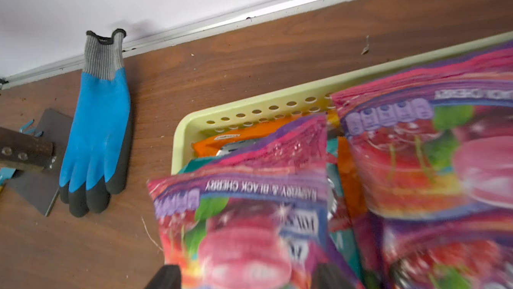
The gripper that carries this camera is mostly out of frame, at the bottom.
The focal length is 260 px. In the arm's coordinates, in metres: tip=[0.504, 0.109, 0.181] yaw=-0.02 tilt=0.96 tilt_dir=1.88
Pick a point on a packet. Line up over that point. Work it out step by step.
Packet: pixel (469, 133)
Going straight down, the gripper lands at: (272, 274)
Offset right in the picture ≈ 0.099 m
Offset up in the picture ≈ 0.059 m
Picture right, in the arm's axes = (cos(yaw), sin(yaw)) = (cos(-0.02), sin(-0.02)) = (1.000, -0.020)
Picture up, in the arm's axes = (-sin(yaw), cos(yaw)) = (0.020, 1.000)
Move = offset right · picture right + offset up · picture up = 0.099 · (1.000, -0.020) + 0.059 · (0.020, 1.000) = (0.100, 0.057) m
New position = tip + move = (0.504, 0.109) + (0.100, 0.057) = (0.604, 0.166) m
Length of the move = √(0.100² + 0.057²) = 0.115 m
Lined up already (within 0.02 m)? 0.115 ≥ 0.02, so no
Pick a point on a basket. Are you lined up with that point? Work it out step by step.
Basket: pixel (306, 98)
Going straight down, the gripper lands at: (272, 274)
Offset right in the picture ≈ 0.022 m
Offset up in the picture ≈ 0.115 m
Picture right, in the arm's axes = (cos(yaw), sin(yaw)) = (cos(-0.02), sin(-0.02)) = (1.000, -0.020)
Picture up, in the arm's axes = (-sin(yaw), cos(yaw)) = (0.020, 1.000)
Move = offset right · picture right + offset up · picture up = 0.022 · (1.000, -0.020) + 0.115 · (0.020, 1.000) = (0.024, 0.115) m
New position = tip + move = (0.504, 0.109) + (0.024, 0.115) = (0.528, 0.224) m
Length of the move = √(0.024² + 0.115²) = 0.117 m
Lined up (within 0.02 m)? 0.117 ≥ 0.02, so no
